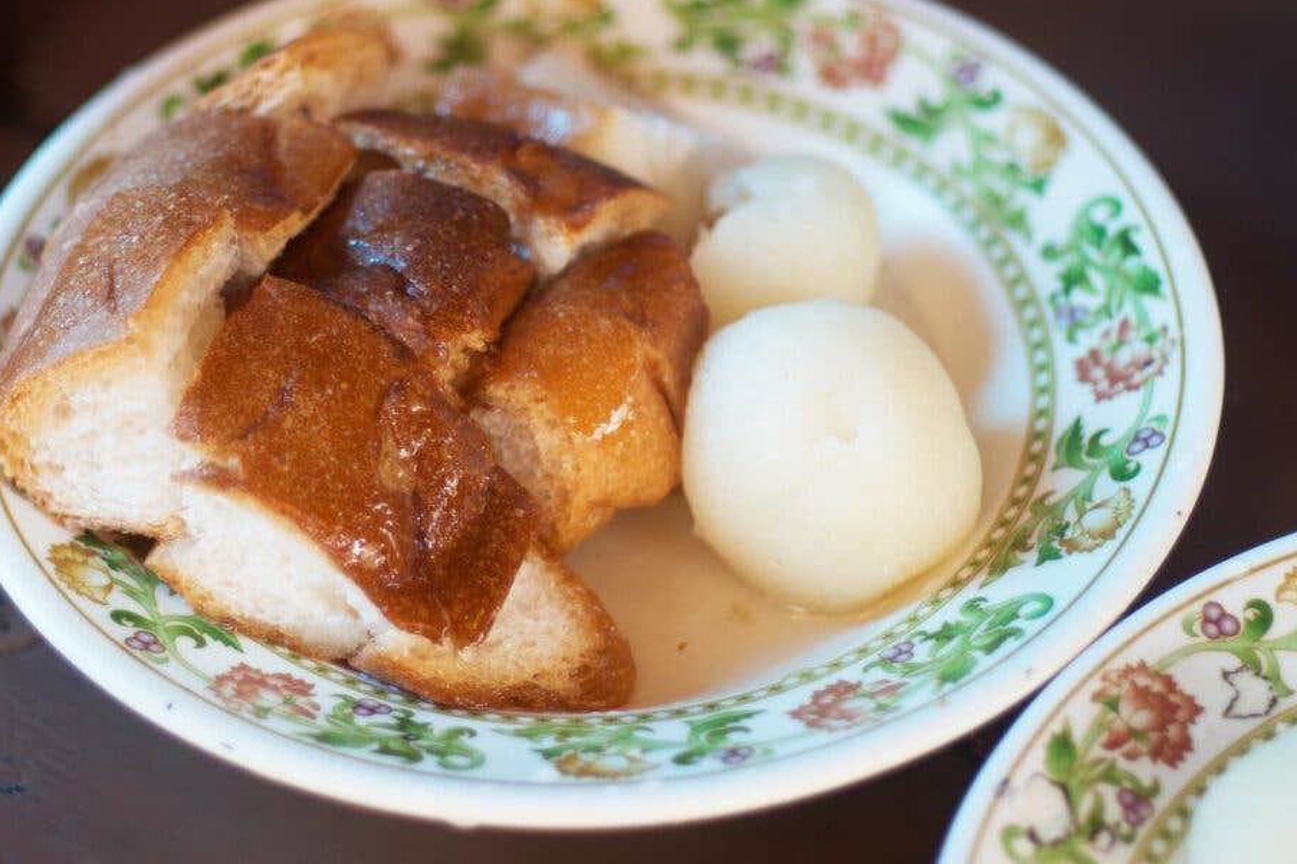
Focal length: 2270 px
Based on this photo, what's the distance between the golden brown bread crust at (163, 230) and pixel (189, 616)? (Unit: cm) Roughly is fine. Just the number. 6
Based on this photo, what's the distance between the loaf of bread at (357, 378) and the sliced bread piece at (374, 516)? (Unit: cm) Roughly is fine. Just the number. 2
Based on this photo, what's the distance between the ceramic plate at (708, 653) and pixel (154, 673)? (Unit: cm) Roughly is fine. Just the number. 8
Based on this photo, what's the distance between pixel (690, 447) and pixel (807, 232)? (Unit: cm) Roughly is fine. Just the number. 5
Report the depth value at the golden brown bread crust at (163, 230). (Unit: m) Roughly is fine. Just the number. 0.33
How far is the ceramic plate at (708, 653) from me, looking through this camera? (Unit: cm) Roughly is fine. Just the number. 34
